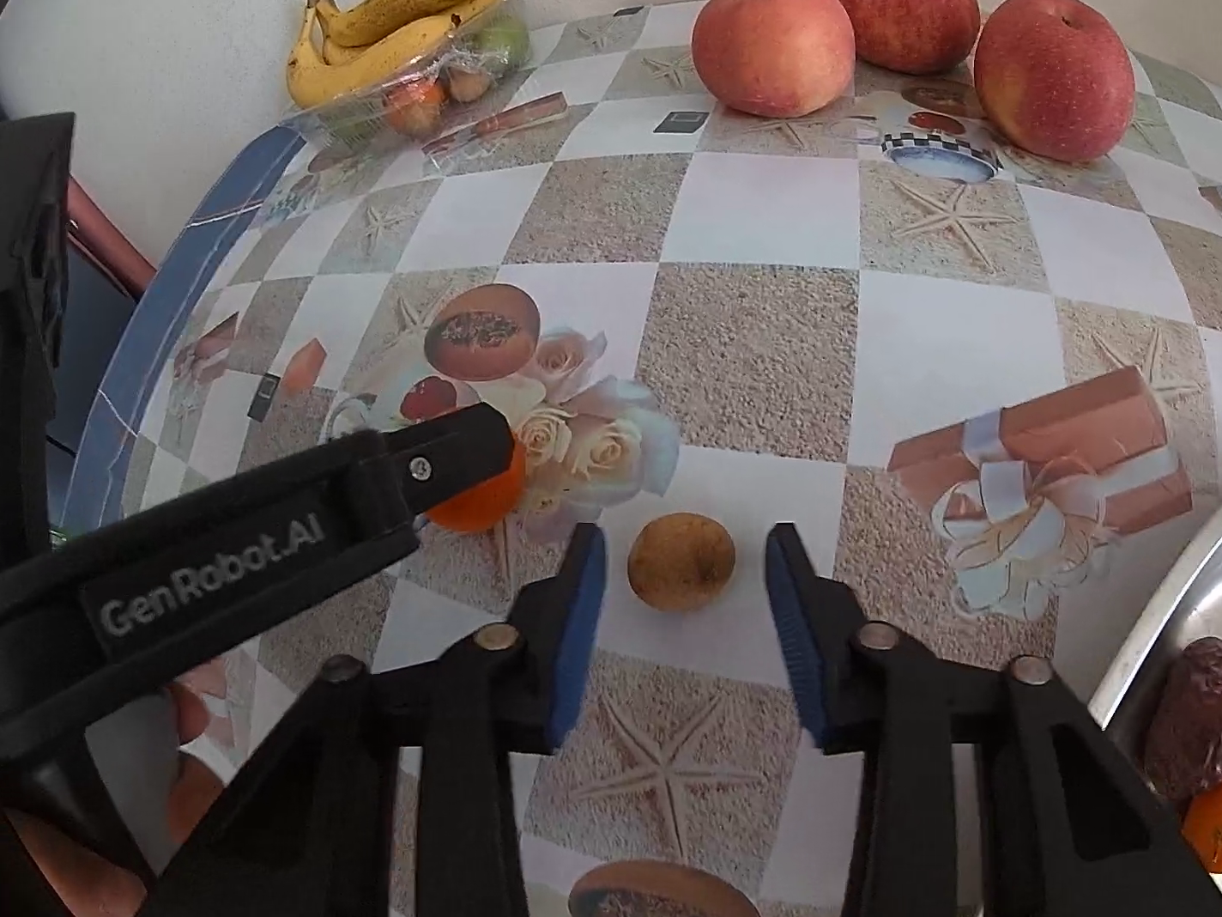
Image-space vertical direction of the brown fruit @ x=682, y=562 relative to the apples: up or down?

Down.

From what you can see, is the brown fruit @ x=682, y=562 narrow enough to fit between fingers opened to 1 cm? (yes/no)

No.

